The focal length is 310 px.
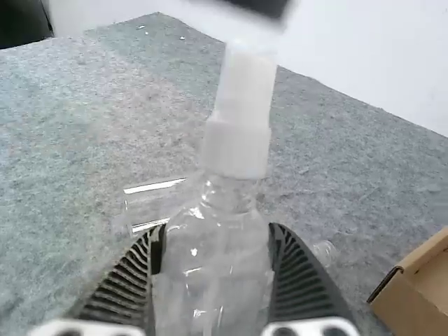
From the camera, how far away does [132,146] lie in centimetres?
37.1

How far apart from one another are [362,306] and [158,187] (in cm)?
21.8

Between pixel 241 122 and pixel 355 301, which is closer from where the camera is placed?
pixel 241 122

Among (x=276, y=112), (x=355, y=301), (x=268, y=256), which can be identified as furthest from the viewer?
(x=276, y=112)

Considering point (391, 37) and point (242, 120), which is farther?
point (391, 37)

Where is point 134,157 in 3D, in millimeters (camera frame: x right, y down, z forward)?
(-108, -12, 358)

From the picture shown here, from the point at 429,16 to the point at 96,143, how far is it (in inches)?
17.76

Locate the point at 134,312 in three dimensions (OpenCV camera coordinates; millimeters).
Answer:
(-26, 39, 85)

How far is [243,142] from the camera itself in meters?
0.113

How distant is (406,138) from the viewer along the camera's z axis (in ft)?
1.494

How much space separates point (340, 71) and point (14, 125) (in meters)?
0.477

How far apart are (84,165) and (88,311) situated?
0.925 ft

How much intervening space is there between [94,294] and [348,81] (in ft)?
1.734

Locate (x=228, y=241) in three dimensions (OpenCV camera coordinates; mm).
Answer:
(-1, 28, 120)

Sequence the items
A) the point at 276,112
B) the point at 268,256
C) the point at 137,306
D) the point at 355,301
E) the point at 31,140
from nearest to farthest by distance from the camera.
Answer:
the point at 137,306 → the point at 268,256 → the point at 355,301 → the point at 31,140 → the point at 276,112

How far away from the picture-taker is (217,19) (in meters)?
0.643

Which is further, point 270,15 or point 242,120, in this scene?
point 270,15

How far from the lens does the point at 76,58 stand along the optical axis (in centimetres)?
50.8

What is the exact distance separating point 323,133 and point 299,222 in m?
0.169

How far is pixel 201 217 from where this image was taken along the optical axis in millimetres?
121

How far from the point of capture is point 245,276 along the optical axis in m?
0.121

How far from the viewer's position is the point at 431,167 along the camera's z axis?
41.5 centimetres

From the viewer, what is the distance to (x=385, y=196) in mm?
364
